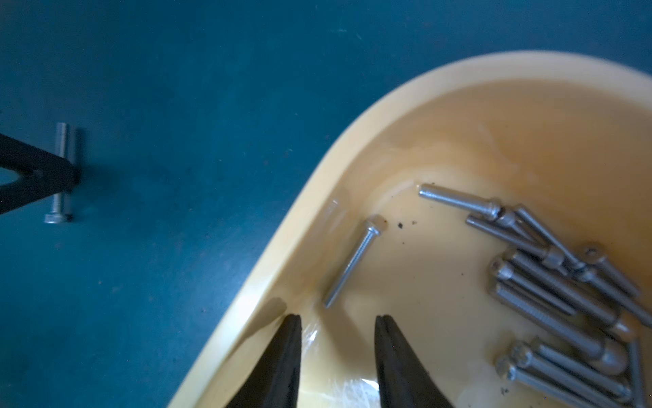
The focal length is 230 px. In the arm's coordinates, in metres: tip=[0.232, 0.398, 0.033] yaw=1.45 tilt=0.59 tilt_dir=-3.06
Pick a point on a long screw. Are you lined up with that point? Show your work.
Long screw: at (562, 357)
Going straight down, the gripper lands at: (333, 316)
Offset right in the image ~ 0.098 m
Offset up in the image ~ -0.010 m
Image right, in the arm's axes = (cos(yaw), sin(yaw)) = (cos(1.45), sin(1.45)) = (0.121, 0.993)
Image up, in the arm's axes = (-sin(yaw), cos(yaw)) = (-0.993, 0.121)
Move = offset right * image right + offset up * image up = 0.098 * (0.121, 0.993) + (-0.010) * (-0.993, 0.121) = (0.022, 0.096) m
Goal = tip + move = (0.232, 0.398) + (0.022, 0.096) = (0.254, 0.494) m
Distance to move = sqrt(0.022**2 + 0.096**2) = 0.098 m
Lined up (within 0.02 m)? 0.098 >= 0.02, so no
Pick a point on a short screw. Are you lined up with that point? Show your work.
Short screw: at (510, 373)
Going straight down, the gripper lands at: (333, 316)
Offset right in the image ~ 0.078 m
Offset up in the image ~ -0.018 m
Image right, in the arm's axes = (cos(yaw), sin(yaw)) = (cos(1.45), sin(1.45)) = (0.121, 0.993)
Image up, in the arm's axes = (-sin(yaw), cos(yaw)) = (-0.993, 0.121)
Move = offset right * image right + offset up * image up = 0.078 * (0.121, 0.993) + (-0.018) * (-0.993, 0.121) = (0.027, 0.075) m
Goal = tip + move = (0.232, 0.398) + (0.027, 0.075) = (0.259, 0.473) m
Distance to move = sqrt(0.027**2 + 0.075**2) = 0.080 m
Lined up (within 0.02 m)? 0.080 >= 0.02, so no
